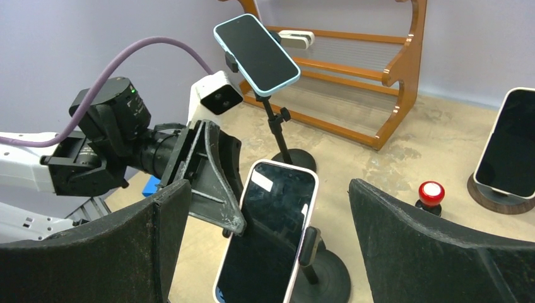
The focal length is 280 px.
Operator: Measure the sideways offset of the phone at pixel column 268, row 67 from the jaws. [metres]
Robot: 0.005 meters left
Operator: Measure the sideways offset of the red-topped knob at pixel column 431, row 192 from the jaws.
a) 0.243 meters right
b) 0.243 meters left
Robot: a
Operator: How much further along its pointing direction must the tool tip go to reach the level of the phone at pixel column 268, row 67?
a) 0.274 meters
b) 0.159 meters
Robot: a
